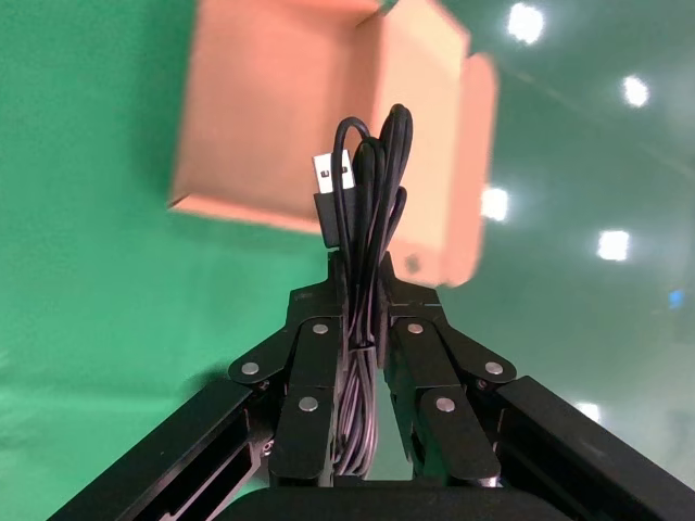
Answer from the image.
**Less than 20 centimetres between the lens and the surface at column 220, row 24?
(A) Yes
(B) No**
B

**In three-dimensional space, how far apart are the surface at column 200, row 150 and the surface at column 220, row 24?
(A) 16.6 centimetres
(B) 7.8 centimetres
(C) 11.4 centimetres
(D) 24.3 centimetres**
C

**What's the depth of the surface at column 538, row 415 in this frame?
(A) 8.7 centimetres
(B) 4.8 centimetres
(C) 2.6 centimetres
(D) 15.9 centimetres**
A

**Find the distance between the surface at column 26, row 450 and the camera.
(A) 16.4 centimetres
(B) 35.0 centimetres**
B

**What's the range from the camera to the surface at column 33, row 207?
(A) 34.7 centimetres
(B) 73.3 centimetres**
A

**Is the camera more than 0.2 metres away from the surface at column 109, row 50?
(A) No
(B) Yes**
B

